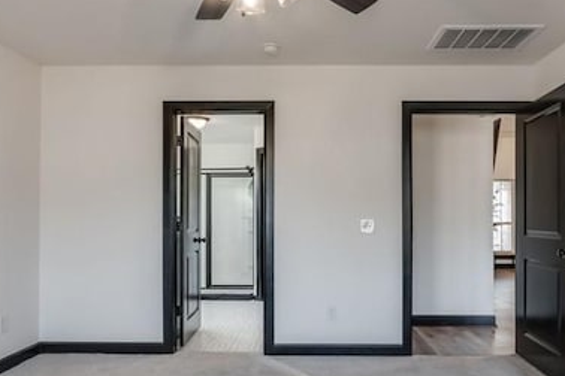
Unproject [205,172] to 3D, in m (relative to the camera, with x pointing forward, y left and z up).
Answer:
(7.76, 1.16, 0.23)

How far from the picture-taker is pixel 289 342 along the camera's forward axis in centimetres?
410

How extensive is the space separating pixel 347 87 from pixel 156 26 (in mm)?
1602

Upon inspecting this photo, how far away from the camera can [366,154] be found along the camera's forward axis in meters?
4.14

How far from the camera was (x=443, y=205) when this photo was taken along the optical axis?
17.0ft

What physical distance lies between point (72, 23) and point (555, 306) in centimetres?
376

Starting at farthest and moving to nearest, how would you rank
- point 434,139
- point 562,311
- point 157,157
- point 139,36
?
point 434,139, point 157,157, point 139,36, point 562,311

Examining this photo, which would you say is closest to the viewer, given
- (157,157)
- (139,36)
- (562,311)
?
(562,311)

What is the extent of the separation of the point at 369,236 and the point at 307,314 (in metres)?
0.84

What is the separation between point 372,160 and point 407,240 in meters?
0.74

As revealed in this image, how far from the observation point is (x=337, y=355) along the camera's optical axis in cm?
402

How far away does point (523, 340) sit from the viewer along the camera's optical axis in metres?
3.74

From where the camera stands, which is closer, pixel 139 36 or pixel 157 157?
pixel 139 36

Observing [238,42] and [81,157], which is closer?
[238,42]

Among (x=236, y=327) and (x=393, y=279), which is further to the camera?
(x=236, y=327)

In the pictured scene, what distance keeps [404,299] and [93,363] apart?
8.31ft

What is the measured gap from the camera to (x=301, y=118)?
4.21m

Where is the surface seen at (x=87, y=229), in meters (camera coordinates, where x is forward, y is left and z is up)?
(4.33, 1.64, -0.36)

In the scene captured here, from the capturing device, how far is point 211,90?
14.1ft

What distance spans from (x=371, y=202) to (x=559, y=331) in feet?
5.60

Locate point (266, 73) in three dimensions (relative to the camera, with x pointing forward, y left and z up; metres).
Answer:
(4.27, 0.12, 0.97)

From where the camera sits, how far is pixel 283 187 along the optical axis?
4.18 meters

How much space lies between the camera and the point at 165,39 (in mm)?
3674
